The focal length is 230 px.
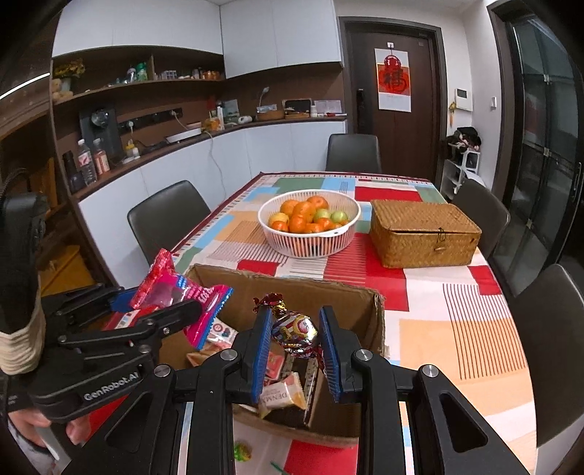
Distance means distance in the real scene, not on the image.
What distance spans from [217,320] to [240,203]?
0.60 meters

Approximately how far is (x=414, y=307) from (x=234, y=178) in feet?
5.56

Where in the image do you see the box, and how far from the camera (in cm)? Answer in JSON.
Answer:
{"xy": [292, 283], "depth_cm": 23.6}

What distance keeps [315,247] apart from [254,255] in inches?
5.88

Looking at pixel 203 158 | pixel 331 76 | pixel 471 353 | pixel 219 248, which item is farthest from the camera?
pixel 331 76

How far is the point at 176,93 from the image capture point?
4.351 ft

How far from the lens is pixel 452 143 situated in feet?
4.83

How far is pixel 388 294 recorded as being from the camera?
392 mm

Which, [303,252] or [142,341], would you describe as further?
[303,252]

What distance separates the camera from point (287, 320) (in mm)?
111

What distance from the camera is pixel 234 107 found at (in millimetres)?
1894

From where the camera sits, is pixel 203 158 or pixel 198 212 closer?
pixel 198 212

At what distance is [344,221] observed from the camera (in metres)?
0.55

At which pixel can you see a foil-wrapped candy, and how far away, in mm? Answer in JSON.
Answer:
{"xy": [294, 331], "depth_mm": 106}

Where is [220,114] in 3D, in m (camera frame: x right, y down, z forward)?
(-0.593, -1.086, 1.468)

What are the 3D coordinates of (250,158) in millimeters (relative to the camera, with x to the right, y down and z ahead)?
(-415, -853, 1916)

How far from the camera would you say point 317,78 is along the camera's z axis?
5.148 ft

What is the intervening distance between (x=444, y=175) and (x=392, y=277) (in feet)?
6.45

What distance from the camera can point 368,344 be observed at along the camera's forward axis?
227 millimetres
